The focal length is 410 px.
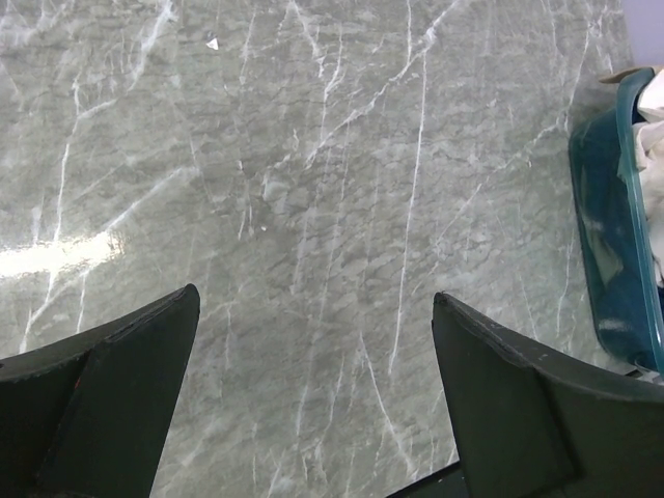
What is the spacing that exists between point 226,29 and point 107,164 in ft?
0.503

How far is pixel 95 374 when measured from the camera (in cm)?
8.6

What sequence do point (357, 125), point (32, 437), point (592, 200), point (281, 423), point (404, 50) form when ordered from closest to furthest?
1. point (32, 437)
2. point (281, 423)
3. point (357, 125)
4. point (404, 50)
5. point (592, 200)

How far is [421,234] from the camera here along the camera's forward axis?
1.315ft

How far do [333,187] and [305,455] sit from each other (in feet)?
0.757

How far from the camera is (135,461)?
0.341 feet

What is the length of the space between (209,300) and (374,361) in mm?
156

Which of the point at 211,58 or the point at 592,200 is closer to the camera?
the point at 211,58

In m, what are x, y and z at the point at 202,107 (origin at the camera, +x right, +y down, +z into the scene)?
(-0.104, -0.117, 0.328)

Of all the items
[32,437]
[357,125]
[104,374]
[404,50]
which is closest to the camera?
[32,437]

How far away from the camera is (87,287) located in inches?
11.16

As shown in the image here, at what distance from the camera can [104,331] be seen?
0.328ft

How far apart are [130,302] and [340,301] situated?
0.168 metres

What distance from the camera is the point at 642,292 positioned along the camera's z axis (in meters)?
0.438

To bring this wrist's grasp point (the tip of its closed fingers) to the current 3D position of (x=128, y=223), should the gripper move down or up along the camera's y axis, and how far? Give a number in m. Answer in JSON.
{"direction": "up", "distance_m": 0.038}

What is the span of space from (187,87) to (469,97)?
0.297 meters

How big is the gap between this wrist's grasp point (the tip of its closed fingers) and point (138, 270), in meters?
0.201

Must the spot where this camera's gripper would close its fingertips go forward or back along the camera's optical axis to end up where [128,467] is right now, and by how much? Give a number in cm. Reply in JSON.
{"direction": "back", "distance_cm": 4.9}

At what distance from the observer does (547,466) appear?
0.070m

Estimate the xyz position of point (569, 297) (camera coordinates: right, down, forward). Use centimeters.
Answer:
(28.2, 5.4, 47.7)

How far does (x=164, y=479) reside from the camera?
0.291 meters

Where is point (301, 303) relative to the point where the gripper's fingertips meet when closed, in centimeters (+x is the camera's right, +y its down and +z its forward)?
(-1.9, 2.6, 19.6)

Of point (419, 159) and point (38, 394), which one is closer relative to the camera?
point (38, 394)

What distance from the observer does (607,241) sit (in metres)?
0.470

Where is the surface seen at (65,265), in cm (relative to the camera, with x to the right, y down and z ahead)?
(-18.4, 0.9, 28.0)

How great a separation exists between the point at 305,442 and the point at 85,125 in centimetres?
29.9
